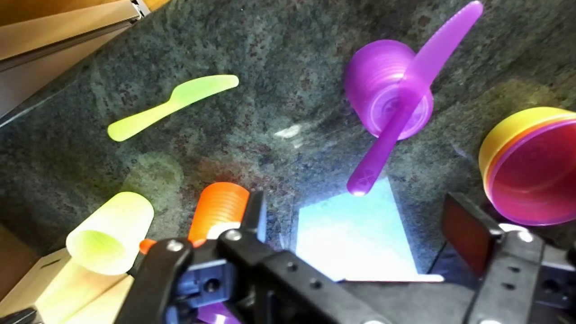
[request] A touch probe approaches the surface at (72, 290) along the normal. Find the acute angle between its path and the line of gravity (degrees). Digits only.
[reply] 90
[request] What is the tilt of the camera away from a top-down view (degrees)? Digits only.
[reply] 33
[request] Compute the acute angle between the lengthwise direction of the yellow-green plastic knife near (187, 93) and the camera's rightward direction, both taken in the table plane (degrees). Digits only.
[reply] 26
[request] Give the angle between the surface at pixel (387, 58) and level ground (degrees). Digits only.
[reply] 83
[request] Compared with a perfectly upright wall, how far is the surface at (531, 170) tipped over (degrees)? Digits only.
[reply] 77
